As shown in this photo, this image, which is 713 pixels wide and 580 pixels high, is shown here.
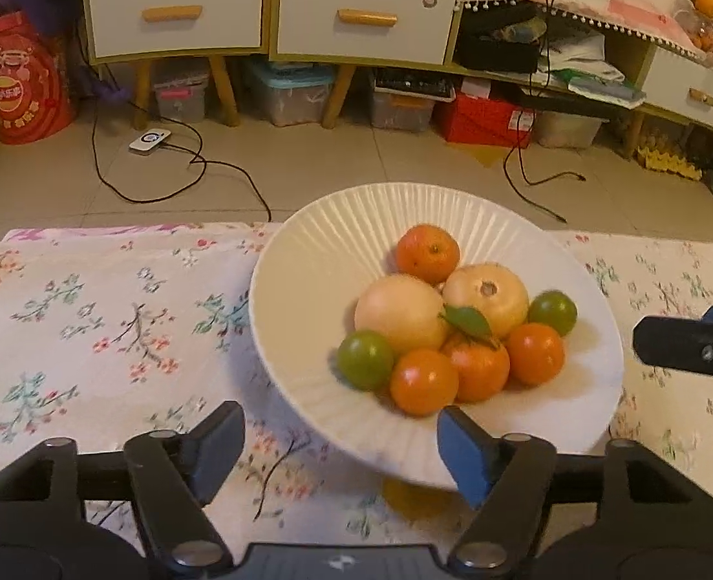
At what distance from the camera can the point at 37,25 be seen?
77.2 cm

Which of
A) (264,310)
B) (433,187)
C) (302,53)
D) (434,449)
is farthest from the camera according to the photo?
(302,53)

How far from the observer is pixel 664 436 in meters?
0.25

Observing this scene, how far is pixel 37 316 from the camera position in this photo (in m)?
0.25

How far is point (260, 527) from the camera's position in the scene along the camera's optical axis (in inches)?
7.80

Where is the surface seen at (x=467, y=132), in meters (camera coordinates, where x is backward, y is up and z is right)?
(-1.096, 0.379, 0.268)

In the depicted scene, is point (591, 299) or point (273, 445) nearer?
point (273, 445)

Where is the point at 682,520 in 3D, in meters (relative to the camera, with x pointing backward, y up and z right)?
(-0.058, -0.037, 0.054)

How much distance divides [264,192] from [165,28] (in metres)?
0.41

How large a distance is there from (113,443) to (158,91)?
981mm

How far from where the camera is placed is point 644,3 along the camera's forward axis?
3.115ft

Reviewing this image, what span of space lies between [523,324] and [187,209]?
717 mm

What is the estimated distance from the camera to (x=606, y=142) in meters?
1.27

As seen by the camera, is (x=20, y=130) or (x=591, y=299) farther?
(x=20, y=130)

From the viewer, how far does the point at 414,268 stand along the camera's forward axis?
0.923 feet

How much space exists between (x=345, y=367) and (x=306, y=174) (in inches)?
30.48

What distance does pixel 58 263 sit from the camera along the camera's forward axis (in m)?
0.28

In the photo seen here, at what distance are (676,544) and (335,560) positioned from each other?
5.2 cm

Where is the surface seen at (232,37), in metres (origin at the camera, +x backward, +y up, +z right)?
(-0.863, 0.515, -0.248)

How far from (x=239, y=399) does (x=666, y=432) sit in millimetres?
262

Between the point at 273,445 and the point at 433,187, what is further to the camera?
the point at 433,187

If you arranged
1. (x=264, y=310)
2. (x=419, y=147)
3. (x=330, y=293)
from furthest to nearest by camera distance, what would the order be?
1. (x=419, y=147)
2. (x=330, y=293)
3. (x=264, y=310)

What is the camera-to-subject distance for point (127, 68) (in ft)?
3.03
